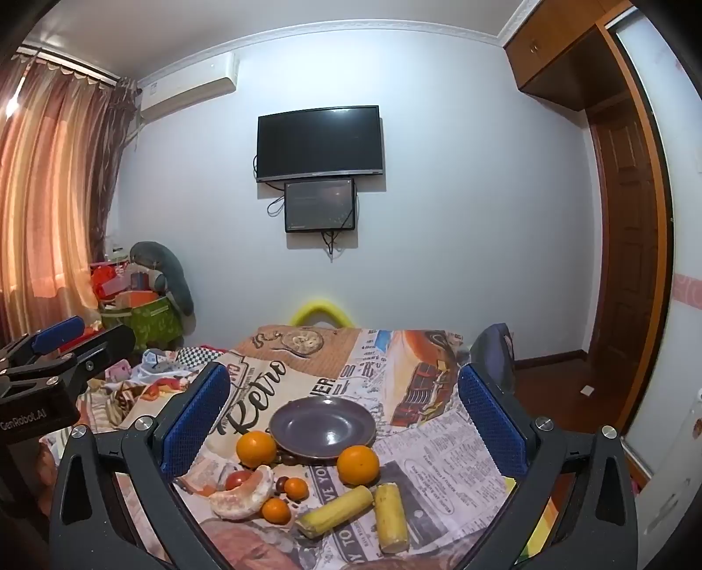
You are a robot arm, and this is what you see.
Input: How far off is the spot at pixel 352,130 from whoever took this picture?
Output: 1.3 metres
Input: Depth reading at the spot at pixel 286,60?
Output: 1.3 metres
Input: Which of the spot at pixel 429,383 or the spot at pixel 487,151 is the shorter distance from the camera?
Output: the spot at pixel 429,383
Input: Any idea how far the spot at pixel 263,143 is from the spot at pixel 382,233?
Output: 0.9 metres
